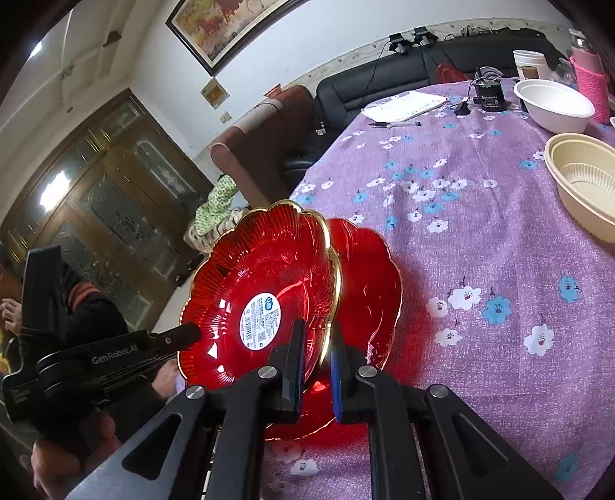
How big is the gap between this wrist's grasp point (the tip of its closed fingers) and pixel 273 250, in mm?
85

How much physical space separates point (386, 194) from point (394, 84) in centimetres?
130.8

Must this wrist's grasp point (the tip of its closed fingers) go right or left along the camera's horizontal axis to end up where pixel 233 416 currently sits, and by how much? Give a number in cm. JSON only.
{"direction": "left", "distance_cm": 2.4}

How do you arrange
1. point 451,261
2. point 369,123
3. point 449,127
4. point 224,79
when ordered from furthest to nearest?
point 224,79 → point 369,123 → point 449,127 → point 451,261

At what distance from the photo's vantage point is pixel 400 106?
456mm

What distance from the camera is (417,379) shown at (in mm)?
131

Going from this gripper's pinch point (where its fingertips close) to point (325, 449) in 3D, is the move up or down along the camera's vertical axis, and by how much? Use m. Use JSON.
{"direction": "down", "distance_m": 0.084}

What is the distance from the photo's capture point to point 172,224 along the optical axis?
8.666 feet

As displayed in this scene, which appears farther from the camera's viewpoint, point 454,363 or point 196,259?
point 196,259

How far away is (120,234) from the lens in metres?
2.087

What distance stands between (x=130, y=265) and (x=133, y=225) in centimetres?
48.6

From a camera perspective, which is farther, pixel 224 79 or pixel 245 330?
pixel 224 79

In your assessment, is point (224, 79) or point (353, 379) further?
point (224, 79)

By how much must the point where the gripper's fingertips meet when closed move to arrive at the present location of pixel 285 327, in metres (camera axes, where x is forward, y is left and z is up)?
(0.026, 0.020, -0.005)

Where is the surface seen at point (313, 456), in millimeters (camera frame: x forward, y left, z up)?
(120, 0, -127)

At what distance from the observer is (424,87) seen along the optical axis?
476 mm

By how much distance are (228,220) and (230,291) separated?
1.664 meters

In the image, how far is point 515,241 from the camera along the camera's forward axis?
0.144 m

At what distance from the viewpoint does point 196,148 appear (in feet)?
8.589

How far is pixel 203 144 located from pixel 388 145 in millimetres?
2958

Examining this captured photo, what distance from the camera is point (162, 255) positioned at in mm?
2549

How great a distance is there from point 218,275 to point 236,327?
0.053 m

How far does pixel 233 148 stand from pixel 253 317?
121.2cm

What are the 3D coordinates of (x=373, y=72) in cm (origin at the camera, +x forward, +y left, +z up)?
(105.2, -36.5, 117.6)

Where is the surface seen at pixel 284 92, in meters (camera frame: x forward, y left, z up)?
(1.380, 0.209, 1.255)

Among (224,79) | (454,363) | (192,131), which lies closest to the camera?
(454,363)

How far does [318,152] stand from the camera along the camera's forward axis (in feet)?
4.128
